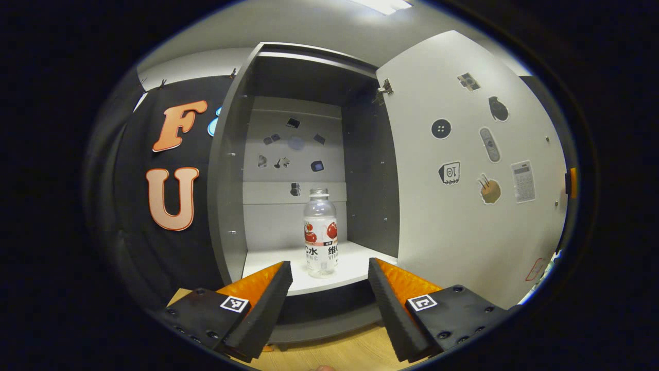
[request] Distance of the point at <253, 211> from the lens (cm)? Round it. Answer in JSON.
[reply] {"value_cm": 46}
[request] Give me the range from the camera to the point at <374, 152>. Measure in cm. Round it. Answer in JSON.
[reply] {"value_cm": 44}
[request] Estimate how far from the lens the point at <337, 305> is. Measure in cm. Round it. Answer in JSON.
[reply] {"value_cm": 37}
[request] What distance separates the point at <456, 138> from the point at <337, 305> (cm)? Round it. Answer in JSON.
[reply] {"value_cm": 55}
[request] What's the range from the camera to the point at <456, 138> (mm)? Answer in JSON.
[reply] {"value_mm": 203}
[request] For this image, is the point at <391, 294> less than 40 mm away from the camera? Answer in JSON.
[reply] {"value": false}
